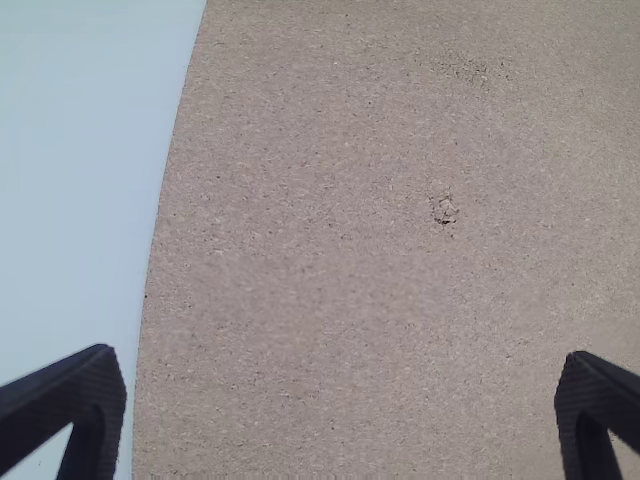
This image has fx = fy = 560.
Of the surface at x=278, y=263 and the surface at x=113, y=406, the surface at x=278, y=263 is lower.
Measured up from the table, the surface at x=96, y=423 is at 0.13 m.
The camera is 0.23 m above the table.
